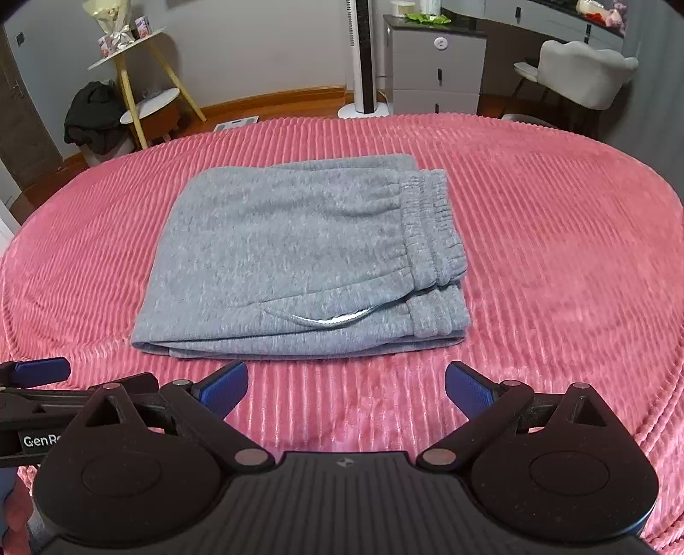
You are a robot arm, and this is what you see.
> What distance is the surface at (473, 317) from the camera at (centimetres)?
29.4 centimetres
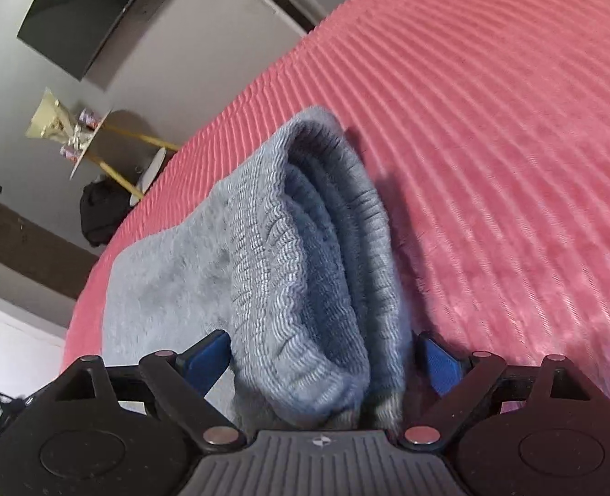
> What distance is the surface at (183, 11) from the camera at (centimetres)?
133.7 centimetres
